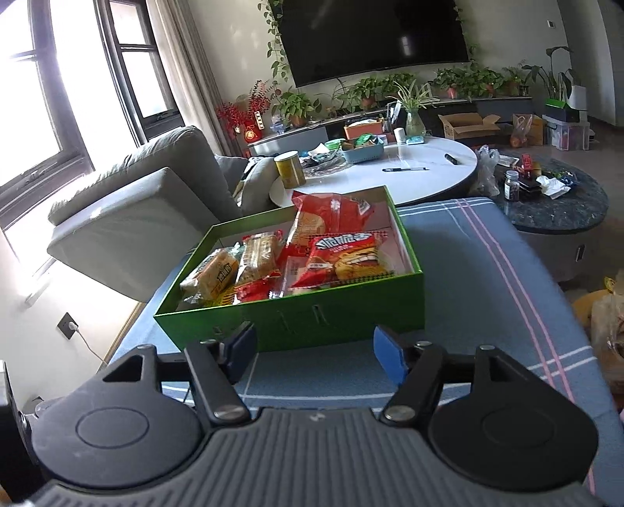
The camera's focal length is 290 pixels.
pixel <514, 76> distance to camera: 6 feet.
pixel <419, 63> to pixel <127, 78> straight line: 8 feet.
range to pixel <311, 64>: 7 feet.
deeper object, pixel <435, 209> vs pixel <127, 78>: Pixel <127, 78>.
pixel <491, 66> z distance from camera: 6 feet.
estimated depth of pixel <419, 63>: 6 feet.
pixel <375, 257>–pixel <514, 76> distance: 9 feet.
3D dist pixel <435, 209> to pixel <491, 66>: 9 feet.
